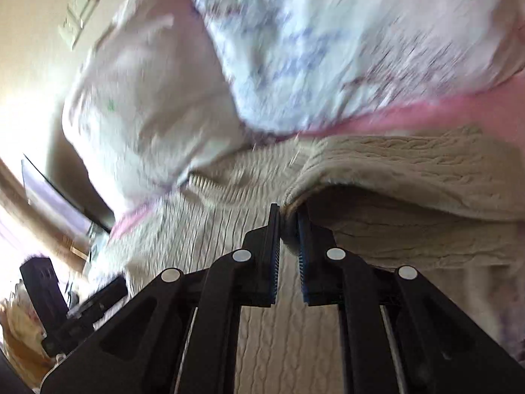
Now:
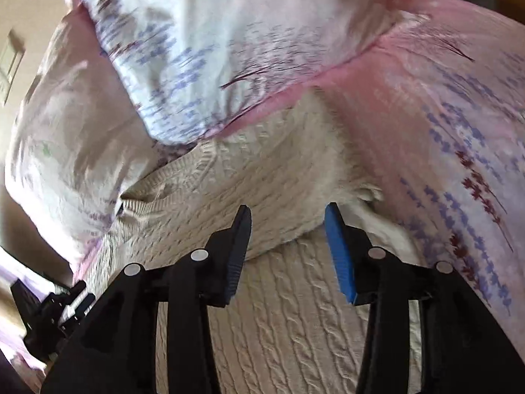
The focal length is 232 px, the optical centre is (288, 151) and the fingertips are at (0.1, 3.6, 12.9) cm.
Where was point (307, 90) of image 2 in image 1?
[437, 115]
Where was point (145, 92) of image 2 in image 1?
[243, 68]
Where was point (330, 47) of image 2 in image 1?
[470, 73]
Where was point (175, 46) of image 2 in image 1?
[291, 23]
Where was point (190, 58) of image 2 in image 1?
[308, 41]
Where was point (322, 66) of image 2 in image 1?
[456, 92]
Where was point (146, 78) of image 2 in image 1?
[247, 52]
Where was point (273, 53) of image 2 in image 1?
[411, 61]
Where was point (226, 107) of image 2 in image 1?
[339, 108]
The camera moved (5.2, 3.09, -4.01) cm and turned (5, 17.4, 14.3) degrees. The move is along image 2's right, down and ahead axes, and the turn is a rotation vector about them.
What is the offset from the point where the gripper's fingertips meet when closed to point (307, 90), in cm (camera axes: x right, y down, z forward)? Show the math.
In image 1: (437, 115)
Lens distortion: too large to triangulate
Depth by eye: about 24.7 cm
Right of the camera: about 2.1 cm
Down from the camera: about -6.7 cm
From the fingertips = (right, down, depth) - fingertips = (2.1, -6.7, 24.7) - (0.1, 3.6, 12.9) = (2.0, -10.3, 11.8) cm
Between the fingers? no
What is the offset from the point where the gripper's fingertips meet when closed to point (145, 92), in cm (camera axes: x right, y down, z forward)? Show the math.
In image 1: (243, 68)
Lens distortion: too large to triangulate
Depth by eye: about 26.6 cm
Right of the camera: about -19.5 cm
Down from the camera: about -8.1 cm
From the fingertips = (right, down, depth) - fingertips = (-19.5, -8.1, 26.6) - (0.1, 3.6, 12.9) = (-19.6, -11.7, 13.7) cm
Between the fingers? no
